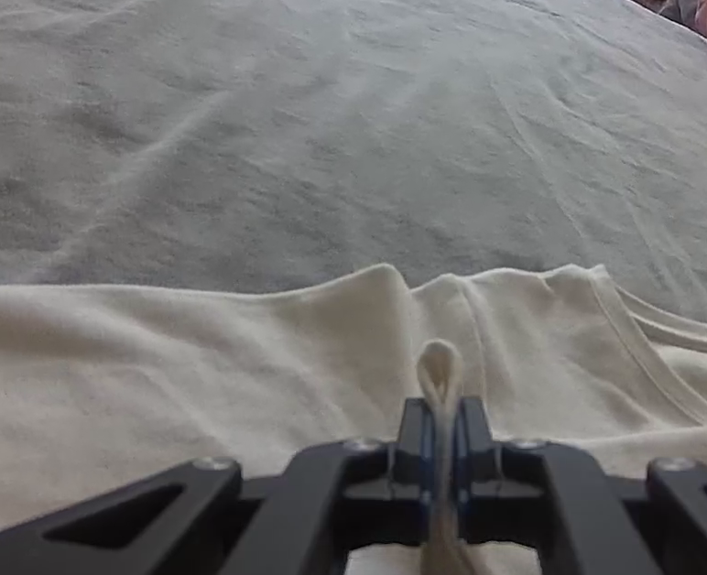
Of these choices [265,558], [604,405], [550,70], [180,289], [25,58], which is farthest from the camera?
[550,70]

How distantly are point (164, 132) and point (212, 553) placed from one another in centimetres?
21.9

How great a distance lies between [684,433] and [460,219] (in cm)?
13.4

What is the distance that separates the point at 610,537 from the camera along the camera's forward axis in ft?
0.24

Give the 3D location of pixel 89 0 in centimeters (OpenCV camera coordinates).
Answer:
(-15.7, -16.2, 35.1)

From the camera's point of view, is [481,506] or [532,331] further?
[532,331]

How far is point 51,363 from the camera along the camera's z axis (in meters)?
0.17

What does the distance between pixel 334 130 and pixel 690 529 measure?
0.897 feet

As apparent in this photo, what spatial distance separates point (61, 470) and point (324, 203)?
0.16 meters

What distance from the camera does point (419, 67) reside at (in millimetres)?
440

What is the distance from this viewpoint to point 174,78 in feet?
1.01

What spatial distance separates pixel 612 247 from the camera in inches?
12.99

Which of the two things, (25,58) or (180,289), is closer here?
(180,289)

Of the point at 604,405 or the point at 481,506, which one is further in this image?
the point at 604,405

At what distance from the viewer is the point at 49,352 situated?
0.17 meters

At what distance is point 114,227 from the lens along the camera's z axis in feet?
0.70

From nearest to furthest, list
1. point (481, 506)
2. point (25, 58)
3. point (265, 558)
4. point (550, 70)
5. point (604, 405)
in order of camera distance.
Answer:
1. point (265, 558)
2. point (481, 506)
3. point (604, 405)
4. point (25, 58)
5. point (550, 70)

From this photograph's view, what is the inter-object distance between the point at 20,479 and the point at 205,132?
17.6 cm

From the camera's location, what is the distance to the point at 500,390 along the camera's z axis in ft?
0.70

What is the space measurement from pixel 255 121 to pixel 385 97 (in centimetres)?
10.3

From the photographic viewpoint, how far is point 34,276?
18.6 centimetres

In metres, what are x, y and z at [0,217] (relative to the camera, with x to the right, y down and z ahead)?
(-0.115, -0.021, 0.199)

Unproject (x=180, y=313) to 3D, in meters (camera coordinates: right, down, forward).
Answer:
(-0.050, 0.008, 0.195)
